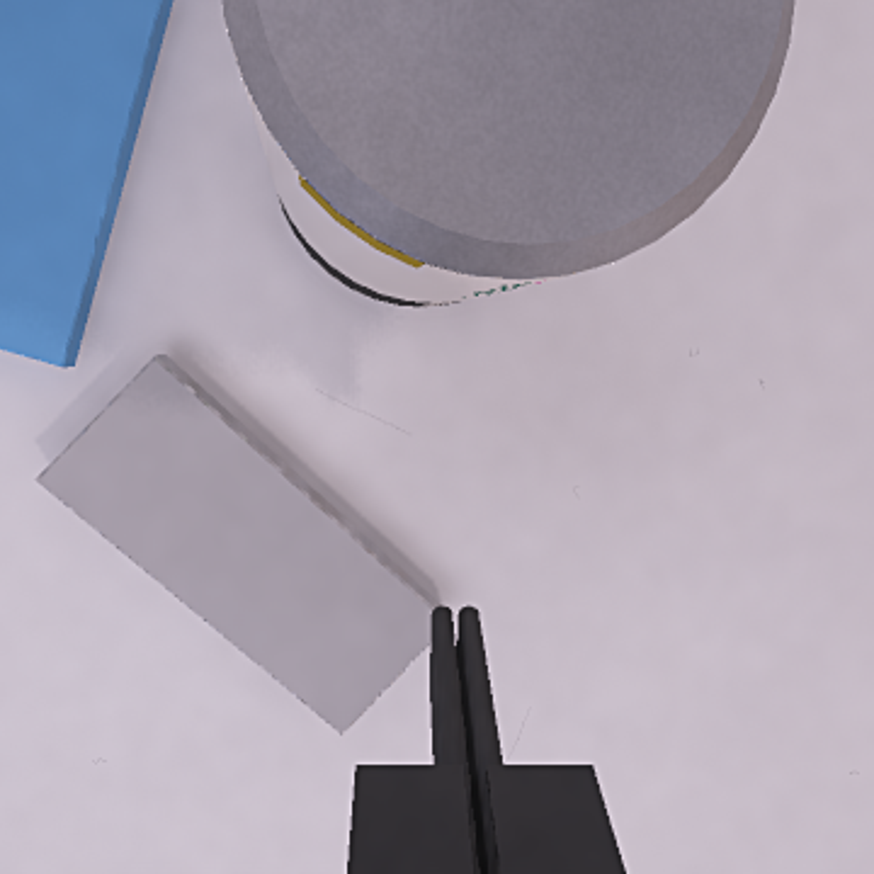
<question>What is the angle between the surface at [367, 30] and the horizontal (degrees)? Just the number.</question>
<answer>0</answer>
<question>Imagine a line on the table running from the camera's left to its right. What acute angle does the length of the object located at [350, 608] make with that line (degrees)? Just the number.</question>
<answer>45</answer>
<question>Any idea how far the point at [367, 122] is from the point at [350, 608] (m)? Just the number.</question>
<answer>0.136</answer>
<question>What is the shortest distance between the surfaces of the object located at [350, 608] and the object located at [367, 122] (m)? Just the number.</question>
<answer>0.044</answer>
